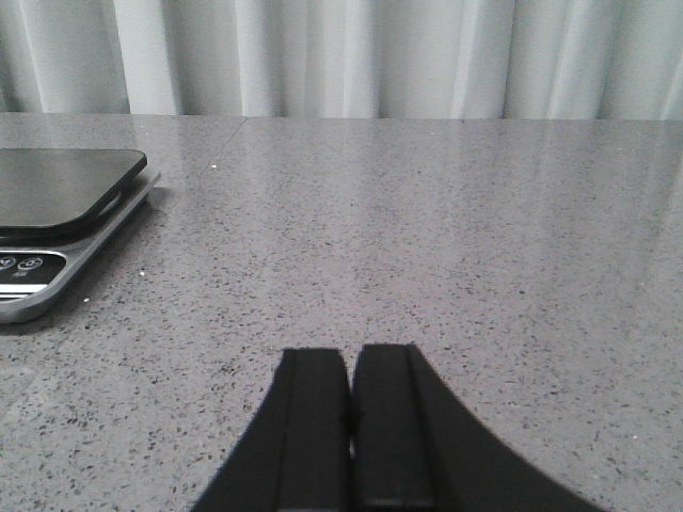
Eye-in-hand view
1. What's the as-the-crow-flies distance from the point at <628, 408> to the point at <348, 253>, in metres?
Estimated: 0.179 metres.
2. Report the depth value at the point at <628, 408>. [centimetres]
It's about 22.3 centimetres away.
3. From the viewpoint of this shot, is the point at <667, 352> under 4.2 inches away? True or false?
false
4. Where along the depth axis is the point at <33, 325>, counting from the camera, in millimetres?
It's 273 millimetres away.
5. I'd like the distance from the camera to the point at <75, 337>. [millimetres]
Depth: 264 millimetres.
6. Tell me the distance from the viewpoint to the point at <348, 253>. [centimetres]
Its depth is about 34.5 centimetres.
